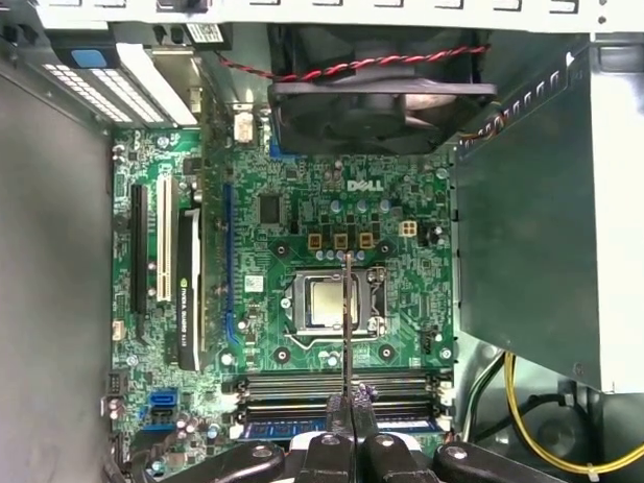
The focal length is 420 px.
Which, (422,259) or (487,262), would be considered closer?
(487,262)

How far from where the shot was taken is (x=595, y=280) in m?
0.164

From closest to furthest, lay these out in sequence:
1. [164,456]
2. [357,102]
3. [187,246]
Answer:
[357,102] < [187,246] < [164,456]

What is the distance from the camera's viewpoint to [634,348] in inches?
6.34

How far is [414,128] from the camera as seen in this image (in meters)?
0.222

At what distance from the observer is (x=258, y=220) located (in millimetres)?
300

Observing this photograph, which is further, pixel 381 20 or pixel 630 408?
pixel 630 408

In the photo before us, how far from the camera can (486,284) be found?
265 mm

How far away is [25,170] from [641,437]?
1.288 feet

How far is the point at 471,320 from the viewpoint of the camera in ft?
0.952

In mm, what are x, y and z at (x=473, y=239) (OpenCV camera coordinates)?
(105, -1, 286)

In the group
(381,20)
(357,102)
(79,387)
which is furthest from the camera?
(79,387)

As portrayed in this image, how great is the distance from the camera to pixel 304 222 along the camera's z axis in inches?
11.85

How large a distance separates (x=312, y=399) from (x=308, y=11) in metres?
0.242

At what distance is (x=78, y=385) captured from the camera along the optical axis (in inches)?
9.90

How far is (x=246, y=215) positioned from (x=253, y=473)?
0.720 ft

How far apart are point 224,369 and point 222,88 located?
187 millimetres

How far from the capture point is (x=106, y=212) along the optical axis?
29.2 cm

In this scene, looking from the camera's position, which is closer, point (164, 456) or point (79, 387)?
point (79, 387)

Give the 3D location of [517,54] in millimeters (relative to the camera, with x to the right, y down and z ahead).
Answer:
(92, -88, 194)

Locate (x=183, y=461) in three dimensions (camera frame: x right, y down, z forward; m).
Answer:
(-0.097, 0.154, 0.283)

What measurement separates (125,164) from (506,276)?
0.266 metres

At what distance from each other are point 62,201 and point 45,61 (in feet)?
0.259
